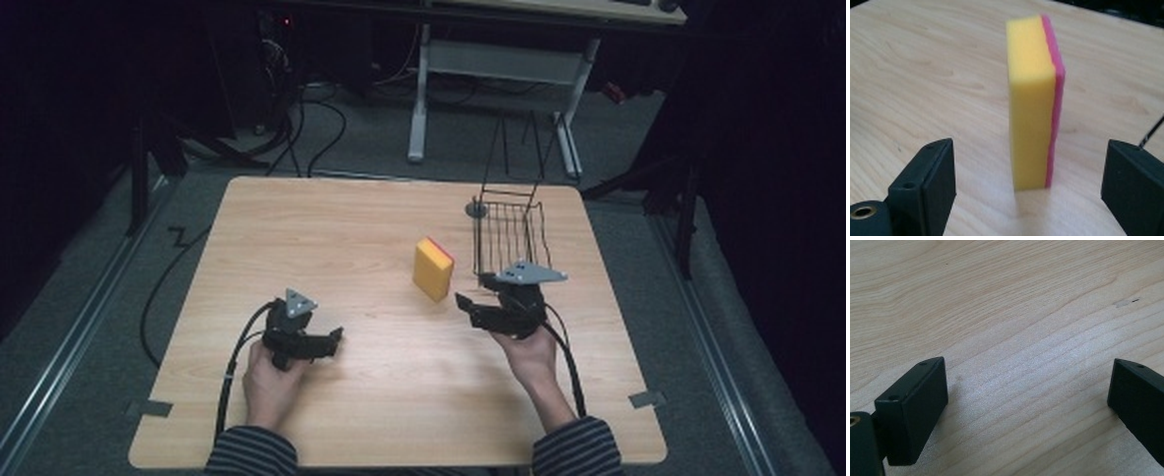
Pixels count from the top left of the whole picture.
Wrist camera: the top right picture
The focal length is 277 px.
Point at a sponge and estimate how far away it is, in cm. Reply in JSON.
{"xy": [1033, 103], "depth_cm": 15.4}
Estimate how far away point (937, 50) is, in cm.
37.4
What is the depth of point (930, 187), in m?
0.074
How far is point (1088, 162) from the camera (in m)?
0.239
